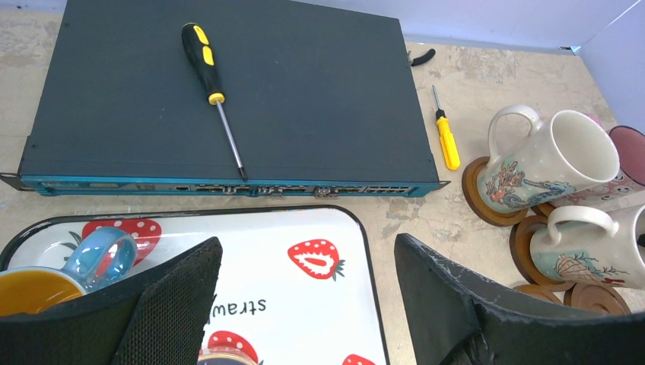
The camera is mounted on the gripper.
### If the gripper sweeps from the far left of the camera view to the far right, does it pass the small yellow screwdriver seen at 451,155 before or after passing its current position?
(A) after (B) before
A

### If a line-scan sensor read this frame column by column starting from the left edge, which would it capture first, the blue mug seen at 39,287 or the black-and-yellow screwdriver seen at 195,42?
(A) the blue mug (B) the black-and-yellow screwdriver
A

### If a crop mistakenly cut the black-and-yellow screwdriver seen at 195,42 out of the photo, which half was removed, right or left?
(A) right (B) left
B

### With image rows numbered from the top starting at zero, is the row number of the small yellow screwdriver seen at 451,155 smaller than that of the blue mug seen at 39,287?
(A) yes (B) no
A

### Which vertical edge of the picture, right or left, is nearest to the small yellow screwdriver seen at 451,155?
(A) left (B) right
B

